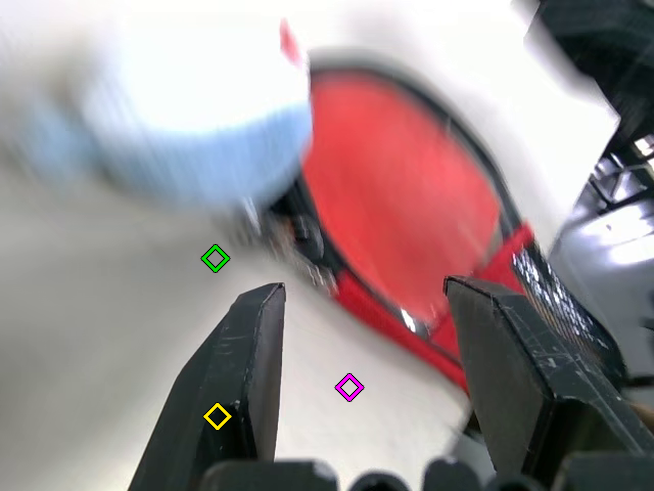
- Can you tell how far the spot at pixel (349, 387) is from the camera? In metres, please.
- 0.188 m
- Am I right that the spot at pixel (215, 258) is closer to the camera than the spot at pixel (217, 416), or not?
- nope
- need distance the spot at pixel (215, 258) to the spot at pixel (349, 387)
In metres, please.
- 0.086 m
